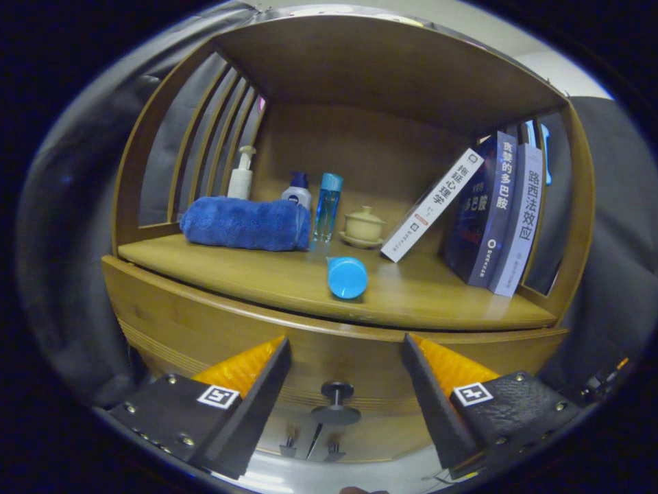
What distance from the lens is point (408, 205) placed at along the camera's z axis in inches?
18.64

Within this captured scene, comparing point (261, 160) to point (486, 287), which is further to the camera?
point (261, 160)

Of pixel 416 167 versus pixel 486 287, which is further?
pixel 416 167

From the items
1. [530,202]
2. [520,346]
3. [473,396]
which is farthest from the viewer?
[530,202]

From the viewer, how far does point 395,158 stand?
1.494 ft

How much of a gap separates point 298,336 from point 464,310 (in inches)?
6.05

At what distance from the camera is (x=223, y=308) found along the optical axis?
0.451 ft

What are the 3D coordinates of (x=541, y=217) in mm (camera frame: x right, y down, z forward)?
(310, -56, 218)

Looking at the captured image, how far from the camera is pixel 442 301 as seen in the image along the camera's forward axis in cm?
19.4

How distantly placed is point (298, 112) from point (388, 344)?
562 mm

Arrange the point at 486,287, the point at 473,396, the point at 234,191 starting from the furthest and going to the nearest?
1. the point at 234,191
2. the point at 486,287
3. the point at 473,396

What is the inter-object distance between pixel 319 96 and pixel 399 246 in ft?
1.420

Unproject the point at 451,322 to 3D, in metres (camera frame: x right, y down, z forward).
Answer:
(0.100, 0.071, 0.156)

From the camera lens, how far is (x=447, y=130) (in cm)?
42.9

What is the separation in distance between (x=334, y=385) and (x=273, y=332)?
0.209 ft

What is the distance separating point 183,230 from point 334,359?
233mm

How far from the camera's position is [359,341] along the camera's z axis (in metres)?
0.134

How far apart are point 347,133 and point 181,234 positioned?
413mm

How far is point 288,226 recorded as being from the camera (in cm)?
27.6

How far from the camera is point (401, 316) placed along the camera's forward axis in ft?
0.517

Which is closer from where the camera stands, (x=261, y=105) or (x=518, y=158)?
(x=518, y=158)

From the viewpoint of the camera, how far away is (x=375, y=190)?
0.473m

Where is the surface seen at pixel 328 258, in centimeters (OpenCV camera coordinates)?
(-0.1, 1.7, 29.5)
